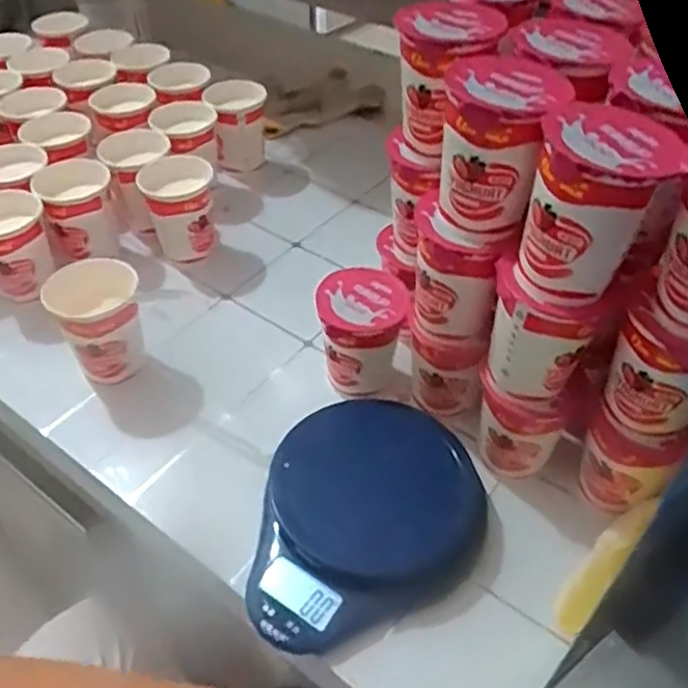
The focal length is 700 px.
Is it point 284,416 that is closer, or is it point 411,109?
point 411,109

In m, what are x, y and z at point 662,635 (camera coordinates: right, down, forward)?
(0.133, 0.121, 0.292)

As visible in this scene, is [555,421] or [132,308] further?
[132,308]

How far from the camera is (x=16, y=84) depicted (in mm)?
757

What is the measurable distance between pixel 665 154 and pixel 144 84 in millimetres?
605

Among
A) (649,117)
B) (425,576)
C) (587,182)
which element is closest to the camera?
(587,182)

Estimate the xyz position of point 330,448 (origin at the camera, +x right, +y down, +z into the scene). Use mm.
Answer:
(-9, 72, 484)

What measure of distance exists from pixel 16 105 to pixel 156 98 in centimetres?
15.2

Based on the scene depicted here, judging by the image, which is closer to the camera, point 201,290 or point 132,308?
point 132,308

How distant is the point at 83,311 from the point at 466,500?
313mm

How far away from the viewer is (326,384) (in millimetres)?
586

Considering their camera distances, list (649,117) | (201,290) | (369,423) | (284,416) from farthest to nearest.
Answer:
(201,290) → (284,416) → (369,423) → (649,117)

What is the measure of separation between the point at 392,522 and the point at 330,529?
0.041m

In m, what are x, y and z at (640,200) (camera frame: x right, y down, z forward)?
(0.142, -0.068, 0.333)

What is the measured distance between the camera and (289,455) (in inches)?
19.04

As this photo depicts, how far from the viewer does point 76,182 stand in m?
0.646

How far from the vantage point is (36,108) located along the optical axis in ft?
2.468

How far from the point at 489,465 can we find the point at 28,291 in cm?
42.8

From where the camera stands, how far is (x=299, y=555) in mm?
449

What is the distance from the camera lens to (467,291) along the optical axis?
1.449 feet

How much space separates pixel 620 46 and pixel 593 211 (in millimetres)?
143

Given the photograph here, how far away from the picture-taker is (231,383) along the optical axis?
1.911ft

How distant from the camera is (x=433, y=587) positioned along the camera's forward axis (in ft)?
1.442
